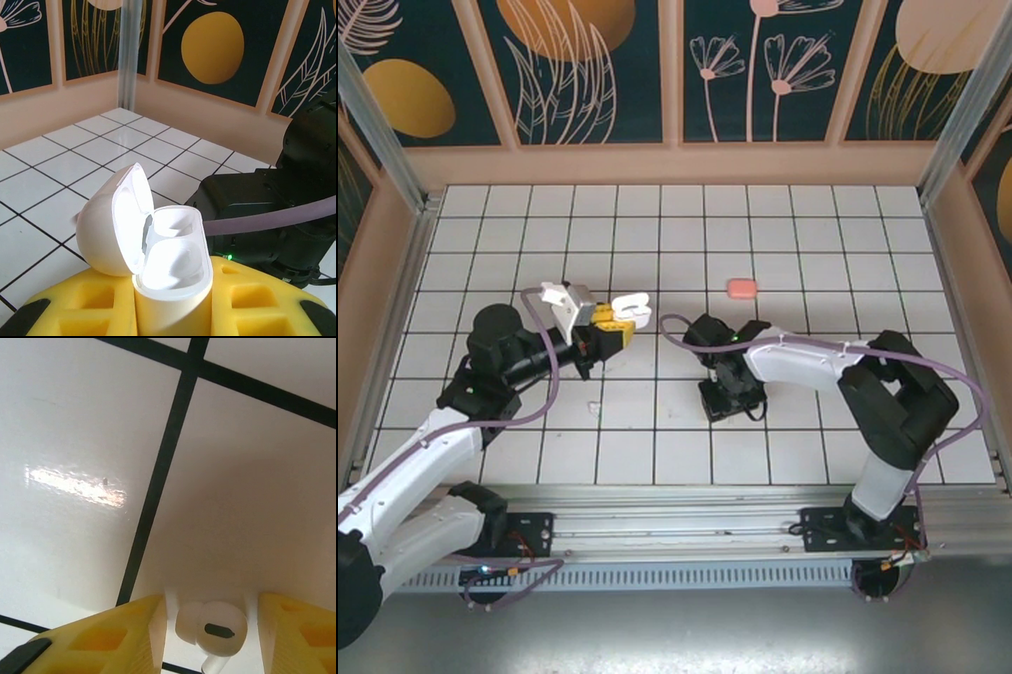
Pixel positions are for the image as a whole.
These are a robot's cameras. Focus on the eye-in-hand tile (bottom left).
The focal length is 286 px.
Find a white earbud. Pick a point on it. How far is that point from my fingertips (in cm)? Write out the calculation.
Where the fingertips would meet: pixel (211, 609), depth ≈ 9.3 cm
White earbud: pixel (213, 629), depth ≈ 8.3 cm
Ahead = object depth - fingertip depth = 8.3 - 9.3 = -1.0 cm
Right of the fingertips ≈ 0.0 cm
Down from the fingertips ≈ 0.2 cm
Total distance = sqrt(ahead^2 + right^2 + down^2) = sqrt((-1.0)^2 + 0.0^2 + 0.2^2) = 1.0 cm
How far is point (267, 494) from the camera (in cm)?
7.7
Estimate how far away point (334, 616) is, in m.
0.07
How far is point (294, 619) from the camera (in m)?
0.07
